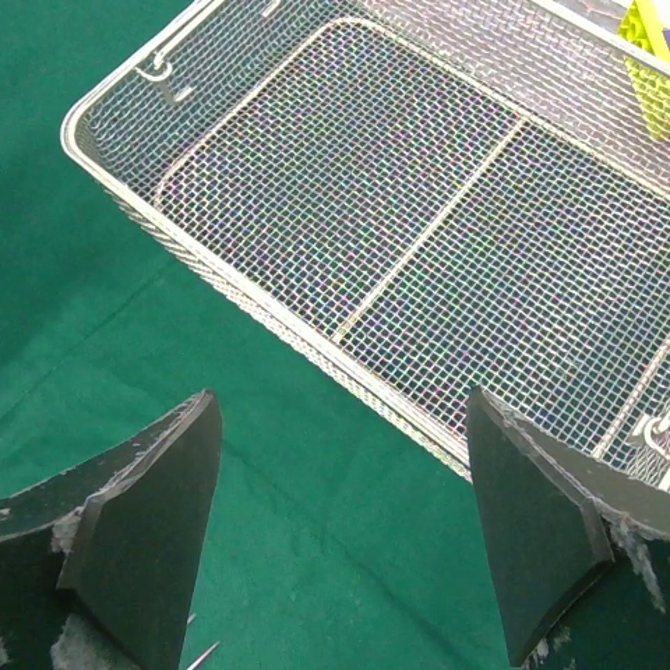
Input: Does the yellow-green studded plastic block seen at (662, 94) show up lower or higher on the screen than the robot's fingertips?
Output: Higher.
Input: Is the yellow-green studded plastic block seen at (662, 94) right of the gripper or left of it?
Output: Right.
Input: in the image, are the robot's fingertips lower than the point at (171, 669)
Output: No.
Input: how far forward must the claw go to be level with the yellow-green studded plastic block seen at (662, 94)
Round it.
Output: About 25 centimeters.
